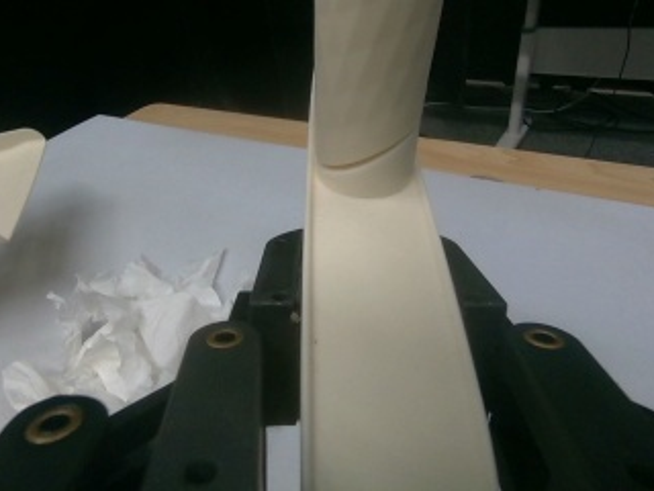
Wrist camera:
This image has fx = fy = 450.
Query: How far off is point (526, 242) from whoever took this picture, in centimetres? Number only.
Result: 32.4
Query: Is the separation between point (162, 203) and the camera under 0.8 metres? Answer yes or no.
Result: yes
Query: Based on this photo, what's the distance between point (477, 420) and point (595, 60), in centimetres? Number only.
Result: 170.1
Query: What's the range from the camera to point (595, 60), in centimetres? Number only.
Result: 142.0
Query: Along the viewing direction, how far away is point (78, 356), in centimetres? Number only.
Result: 24.0
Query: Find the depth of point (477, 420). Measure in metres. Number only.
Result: 0.065
